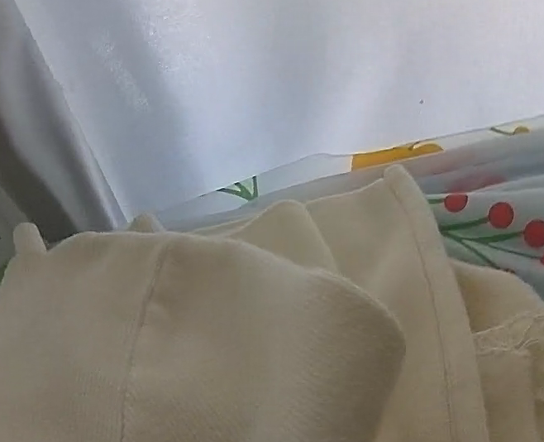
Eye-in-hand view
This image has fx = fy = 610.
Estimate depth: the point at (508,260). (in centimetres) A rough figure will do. Around 23 centimetres.
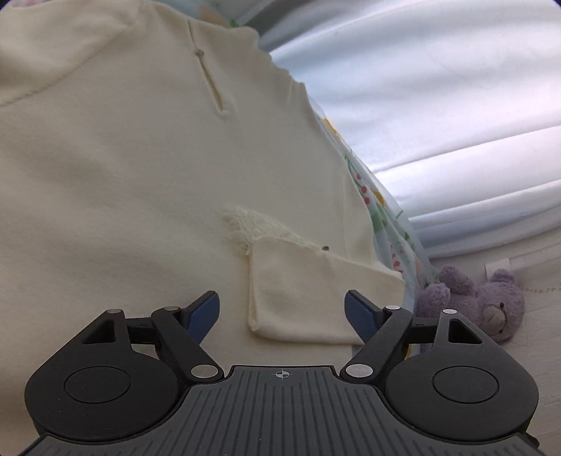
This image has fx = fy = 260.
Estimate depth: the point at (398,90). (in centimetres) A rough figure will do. Around 36 centimetres.
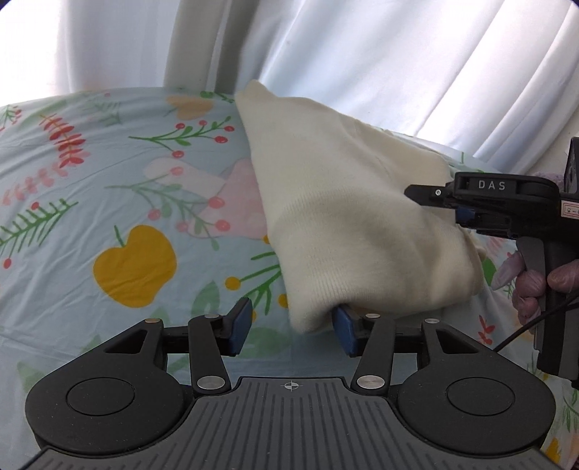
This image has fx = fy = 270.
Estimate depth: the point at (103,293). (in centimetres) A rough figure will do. Around 15 centimetres.
